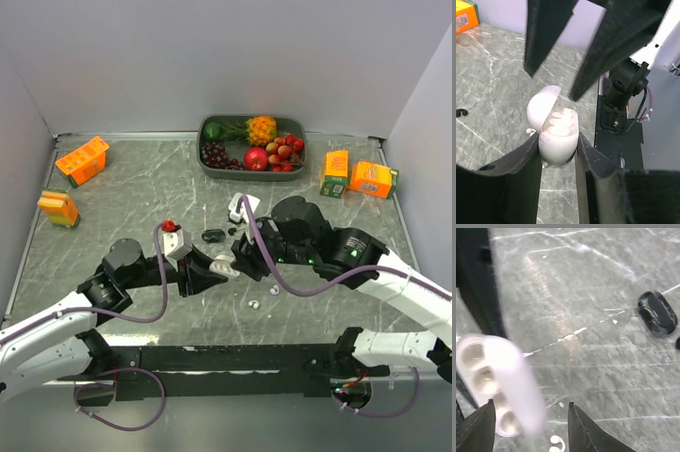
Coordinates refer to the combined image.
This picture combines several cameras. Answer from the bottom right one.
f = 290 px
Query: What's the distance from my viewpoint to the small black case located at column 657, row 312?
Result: 39.4 centimeters.
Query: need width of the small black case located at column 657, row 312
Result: 4.0 centimeters.
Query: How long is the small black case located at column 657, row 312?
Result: 6.6 centimeters.
